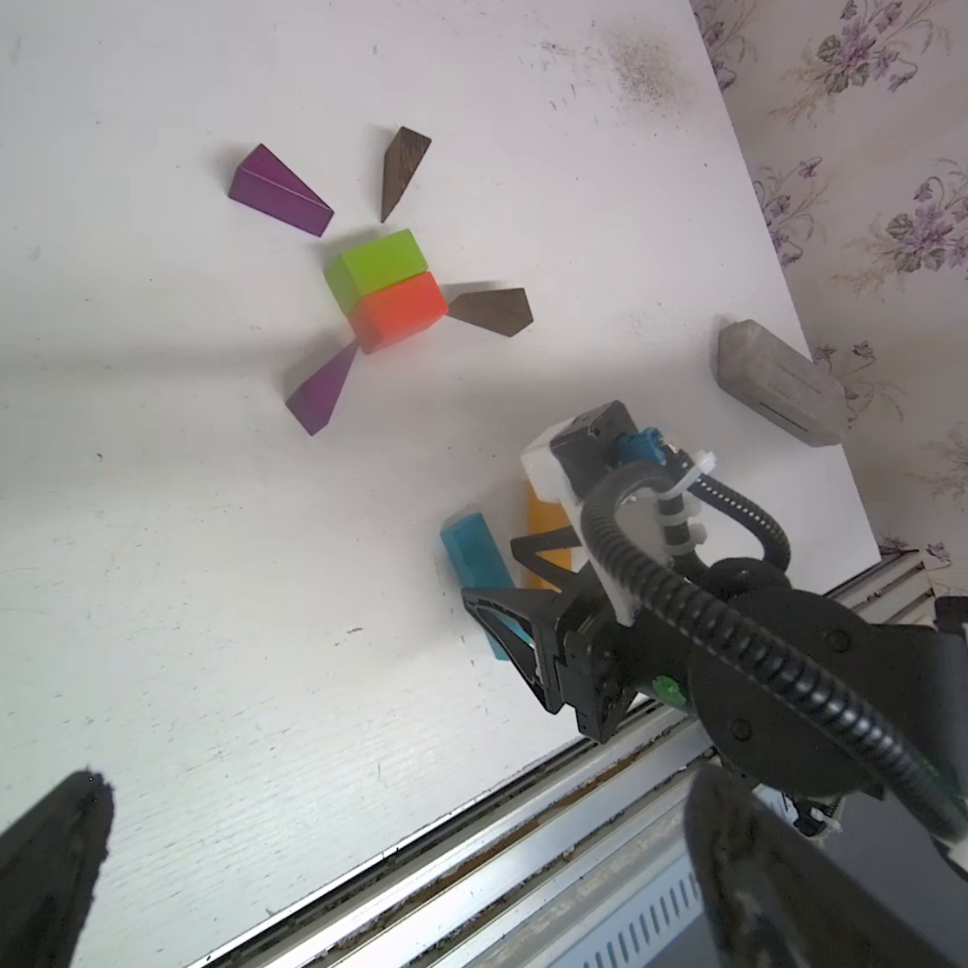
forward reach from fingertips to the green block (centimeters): 33.9
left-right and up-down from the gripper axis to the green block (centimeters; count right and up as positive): -1.0, 2.6
